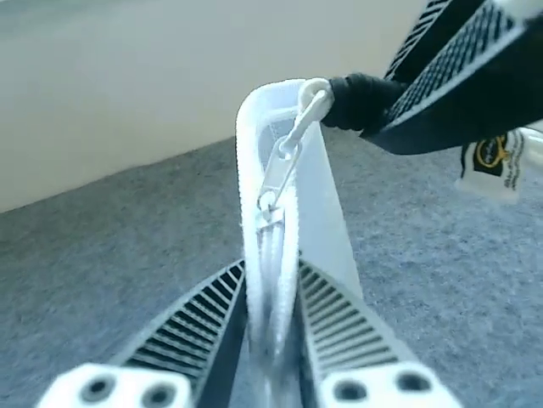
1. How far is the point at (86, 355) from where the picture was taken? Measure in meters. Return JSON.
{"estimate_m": 0.33}
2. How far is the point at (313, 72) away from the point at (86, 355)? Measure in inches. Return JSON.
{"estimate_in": 18}
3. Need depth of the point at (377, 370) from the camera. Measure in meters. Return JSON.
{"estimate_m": 0.08}
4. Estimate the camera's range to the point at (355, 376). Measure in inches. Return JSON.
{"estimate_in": 3}
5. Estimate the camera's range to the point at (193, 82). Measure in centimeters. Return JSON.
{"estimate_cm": 52}
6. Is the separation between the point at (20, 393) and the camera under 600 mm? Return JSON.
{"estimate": true}
